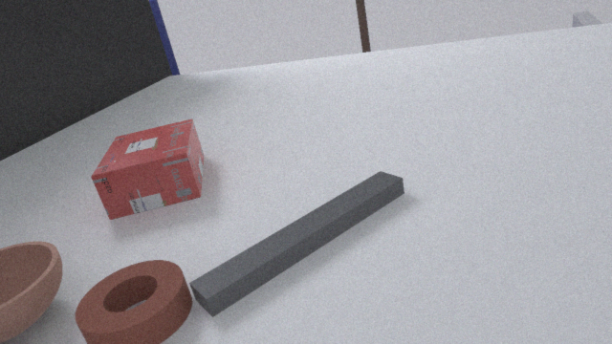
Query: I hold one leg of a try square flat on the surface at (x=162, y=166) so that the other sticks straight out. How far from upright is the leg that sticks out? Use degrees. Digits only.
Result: 90
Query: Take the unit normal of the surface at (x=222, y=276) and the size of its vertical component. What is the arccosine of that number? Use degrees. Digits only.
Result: 0
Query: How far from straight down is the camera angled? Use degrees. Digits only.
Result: 65
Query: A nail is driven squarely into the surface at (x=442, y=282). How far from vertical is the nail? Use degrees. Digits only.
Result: 0
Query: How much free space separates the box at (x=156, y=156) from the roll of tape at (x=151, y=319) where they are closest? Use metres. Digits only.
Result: 0.116
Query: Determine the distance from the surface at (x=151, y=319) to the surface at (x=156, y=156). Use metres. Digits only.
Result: 0.188
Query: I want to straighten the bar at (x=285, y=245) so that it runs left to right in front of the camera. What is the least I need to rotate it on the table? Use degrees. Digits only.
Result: 39
